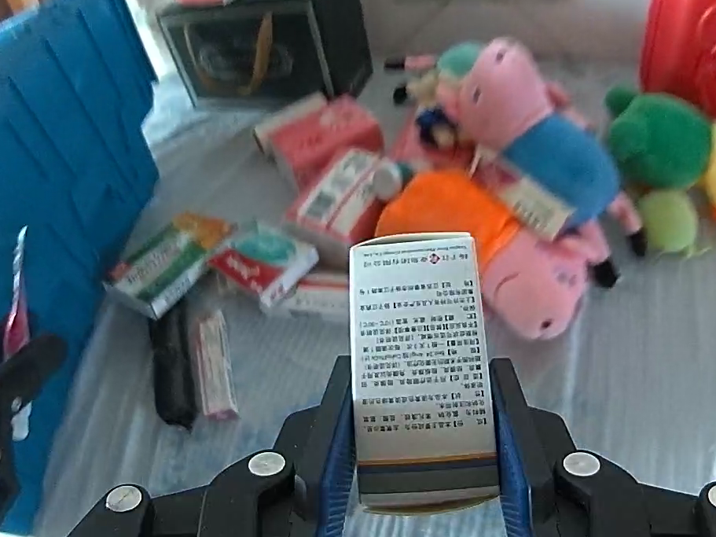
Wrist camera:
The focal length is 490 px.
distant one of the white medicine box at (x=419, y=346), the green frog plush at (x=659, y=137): The green frog plush.
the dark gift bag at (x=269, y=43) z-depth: 56.7 cm.
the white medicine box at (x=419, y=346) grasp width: 3.0 cm.
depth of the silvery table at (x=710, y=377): 36.7 cm.
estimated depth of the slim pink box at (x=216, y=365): 40.7 cm.
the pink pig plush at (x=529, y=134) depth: 41.6 cm.
